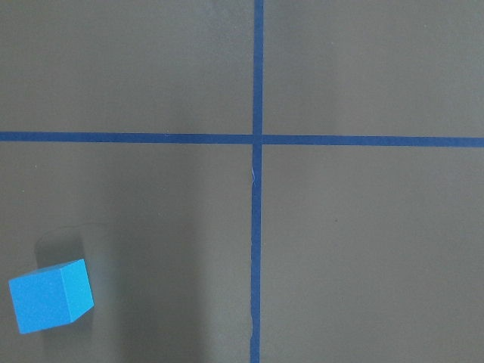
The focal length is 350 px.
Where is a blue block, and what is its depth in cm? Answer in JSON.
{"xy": [51, 296], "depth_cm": 30.7}
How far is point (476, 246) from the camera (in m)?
0.36
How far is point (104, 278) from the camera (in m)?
0.36
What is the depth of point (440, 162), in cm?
36.1
